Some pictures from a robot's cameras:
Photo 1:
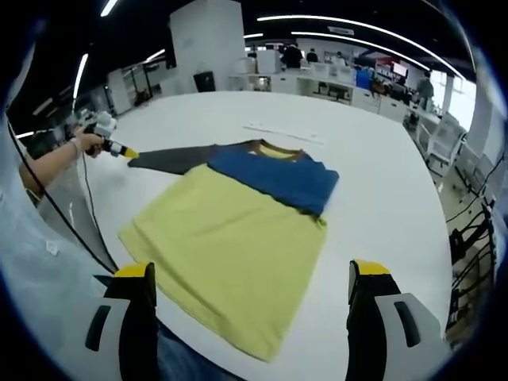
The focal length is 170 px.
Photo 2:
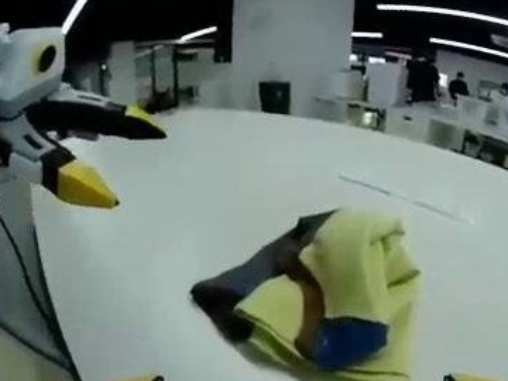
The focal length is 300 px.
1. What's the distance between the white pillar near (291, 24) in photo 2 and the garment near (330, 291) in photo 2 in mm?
approximately 3255 mm
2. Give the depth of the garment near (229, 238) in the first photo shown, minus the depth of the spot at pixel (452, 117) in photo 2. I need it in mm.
-1776 mm
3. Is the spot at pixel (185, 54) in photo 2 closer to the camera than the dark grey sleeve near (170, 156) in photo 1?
no
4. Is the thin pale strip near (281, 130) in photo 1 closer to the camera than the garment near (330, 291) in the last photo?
no
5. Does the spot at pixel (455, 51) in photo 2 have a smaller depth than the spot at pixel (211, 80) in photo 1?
no
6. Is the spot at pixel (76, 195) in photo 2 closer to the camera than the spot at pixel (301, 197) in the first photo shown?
yes
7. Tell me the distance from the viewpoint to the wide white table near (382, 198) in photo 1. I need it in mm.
approximately 296 mm
